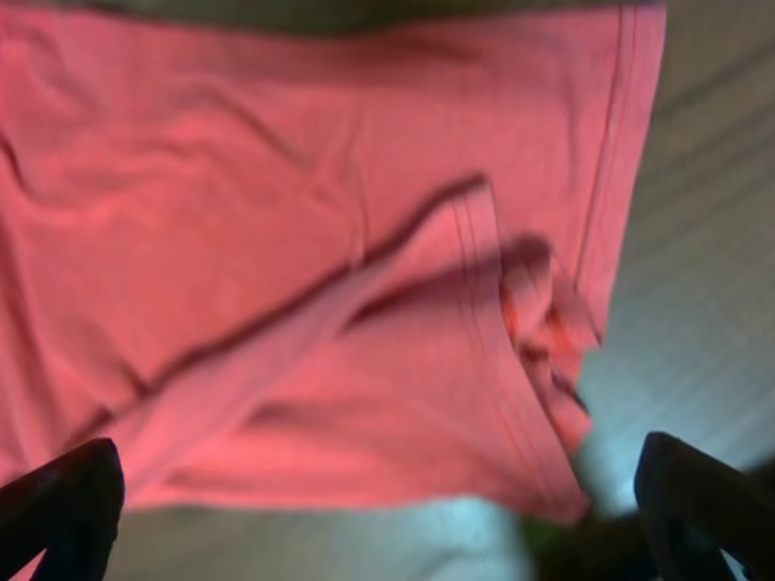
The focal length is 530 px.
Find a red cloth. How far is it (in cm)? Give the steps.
Location: (205, 220)
Endpoints: (263, 36), (263, 505)
Span in pixels = 505 − 36 = 469 px
Real span ≈ 26.5 cm
Depth = focal length × real span / span in pixels = 530 × 26.5 / 469 = 29.9 cm
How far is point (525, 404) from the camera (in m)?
0.271
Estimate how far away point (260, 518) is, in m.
0.315
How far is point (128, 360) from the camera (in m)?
0.318
